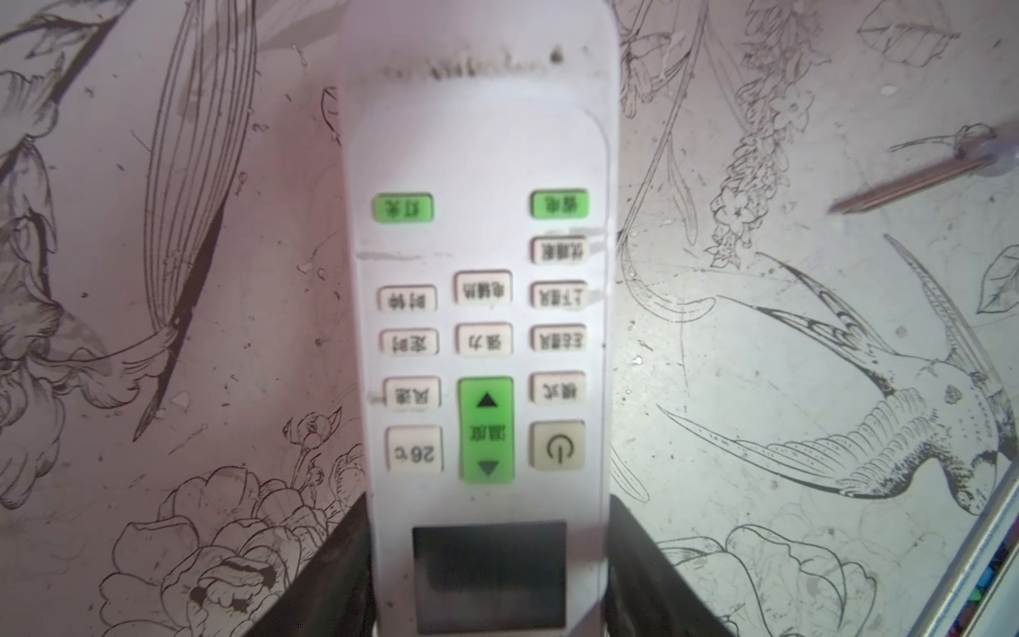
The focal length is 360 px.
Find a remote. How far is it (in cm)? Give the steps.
Location: (479, 165)
Opposite edges: (354, 318), (611, 318)
Apparent size = 611 - 354 = 257 px
Physical size: about 5.2 cm
Depth = focal length * physical size / apparent size = 360 * 5.2 / 257 = 7.3 cm
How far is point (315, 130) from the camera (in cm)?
15.1
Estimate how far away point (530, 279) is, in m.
0.071
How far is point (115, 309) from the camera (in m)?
0.146
